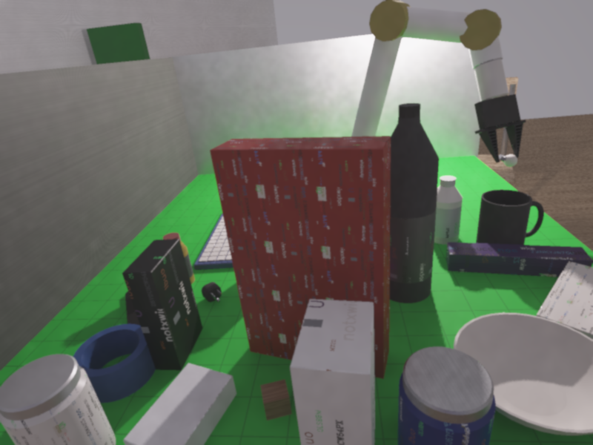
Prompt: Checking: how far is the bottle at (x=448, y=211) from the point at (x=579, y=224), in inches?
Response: approximately 77.1 inches

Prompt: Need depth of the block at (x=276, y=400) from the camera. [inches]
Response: approximately 17.4 inches

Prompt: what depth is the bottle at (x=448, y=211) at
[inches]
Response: approximately 29.4 inches

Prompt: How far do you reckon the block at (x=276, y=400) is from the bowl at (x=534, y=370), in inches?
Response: approximately 12.8 inches

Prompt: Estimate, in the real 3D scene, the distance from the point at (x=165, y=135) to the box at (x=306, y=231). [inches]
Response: approximately 35.0 inches

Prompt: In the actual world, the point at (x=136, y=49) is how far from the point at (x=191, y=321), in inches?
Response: approximately 94.7 inches

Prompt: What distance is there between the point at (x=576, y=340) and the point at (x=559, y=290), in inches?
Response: approximately 4.1 inches

